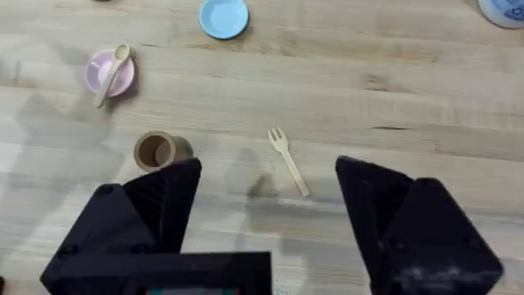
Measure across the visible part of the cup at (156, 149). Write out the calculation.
Actual size ~ 8.1 cm
Edges: (134, 157), (185, 139)
Size in the image = sqrt((185 - 134)**2 + (157 - 139)**2) = 54 px
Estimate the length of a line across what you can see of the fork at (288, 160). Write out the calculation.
Actual size ~ 11.5 cm
Edges: (272, 128), (306, 196)
Size in the image = sqrt((306 - 272)**2 + (196 - 128)**2) = 76 px
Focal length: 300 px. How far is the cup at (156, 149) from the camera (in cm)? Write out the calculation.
Depth = focal length * actual size / size in the image = 300 * 8.1 / 54 = 45.0 cm
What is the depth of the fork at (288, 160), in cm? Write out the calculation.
Depth = focal length * actual size / size in the image = 300 * 11.5 / 76 = 45.4 cm
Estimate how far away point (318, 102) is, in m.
0.465
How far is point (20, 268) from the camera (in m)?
0.444
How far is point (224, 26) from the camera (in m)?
0.484
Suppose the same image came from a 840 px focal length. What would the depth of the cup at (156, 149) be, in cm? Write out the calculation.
Depth = focal length * actual size / size in the image = 840 * 8.1 / 54 = 126.0 cm
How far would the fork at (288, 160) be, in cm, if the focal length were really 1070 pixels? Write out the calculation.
Depth = focal length * actual size / size in the image = 1070 * 11.5 / 76 = 161.9 cm
